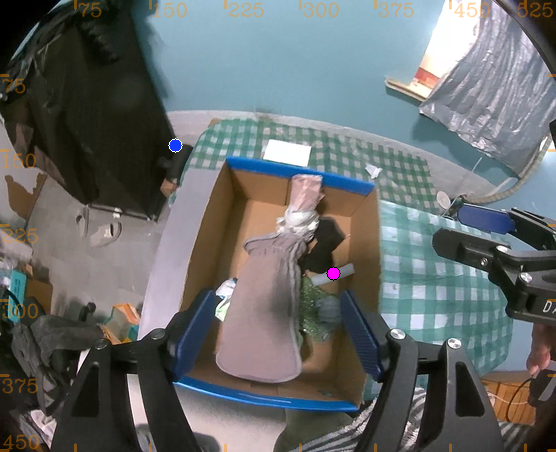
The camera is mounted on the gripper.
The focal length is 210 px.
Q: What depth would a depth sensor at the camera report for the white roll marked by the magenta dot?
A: The depth at the white roll marked by the magenta dot is 31.8cm.
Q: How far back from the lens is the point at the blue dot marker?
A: From the lens, the point at the blue dot marker is about 108.7cm away.
